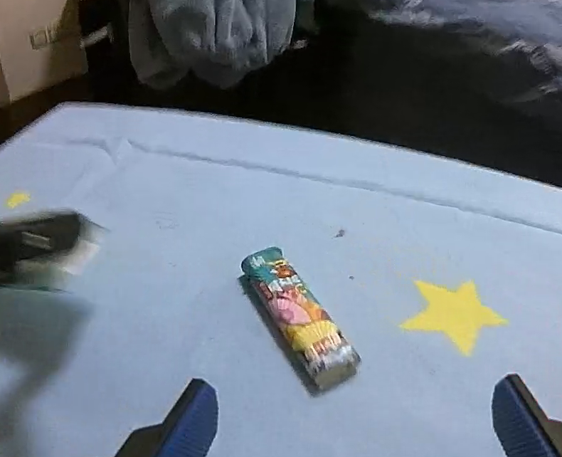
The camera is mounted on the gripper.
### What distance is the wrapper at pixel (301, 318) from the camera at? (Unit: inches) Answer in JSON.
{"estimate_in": 7.4}

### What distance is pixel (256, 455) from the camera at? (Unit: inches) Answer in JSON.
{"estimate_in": 6.0}

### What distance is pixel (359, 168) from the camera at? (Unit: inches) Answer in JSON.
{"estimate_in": 11.8}

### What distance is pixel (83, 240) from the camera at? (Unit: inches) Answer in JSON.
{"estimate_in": 7.5}

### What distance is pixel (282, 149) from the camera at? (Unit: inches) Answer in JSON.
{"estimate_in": 12.9}

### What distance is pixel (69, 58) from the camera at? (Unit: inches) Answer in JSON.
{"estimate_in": 71.4}

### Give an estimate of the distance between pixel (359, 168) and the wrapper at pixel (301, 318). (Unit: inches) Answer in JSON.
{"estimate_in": 5.7}

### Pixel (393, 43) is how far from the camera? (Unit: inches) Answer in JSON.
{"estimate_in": 24.4}

